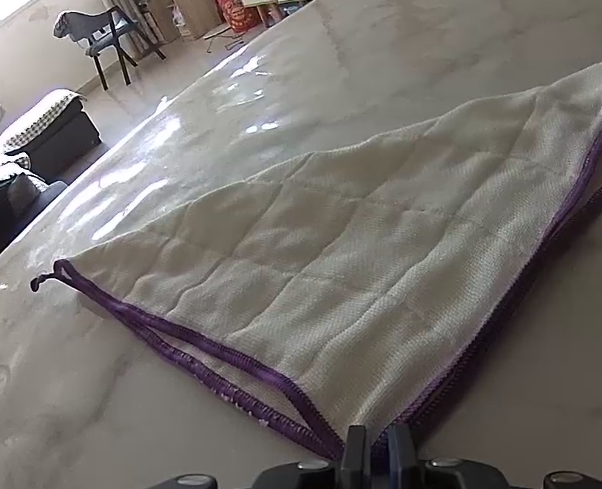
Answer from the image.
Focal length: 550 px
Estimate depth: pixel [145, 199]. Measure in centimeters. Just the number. 39
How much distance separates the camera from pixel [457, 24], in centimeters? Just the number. 40
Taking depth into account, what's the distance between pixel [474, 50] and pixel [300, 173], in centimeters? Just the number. 17
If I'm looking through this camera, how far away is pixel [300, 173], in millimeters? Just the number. 282
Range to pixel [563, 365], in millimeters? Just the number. 157
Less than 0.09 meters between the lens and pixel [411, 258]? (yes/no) No
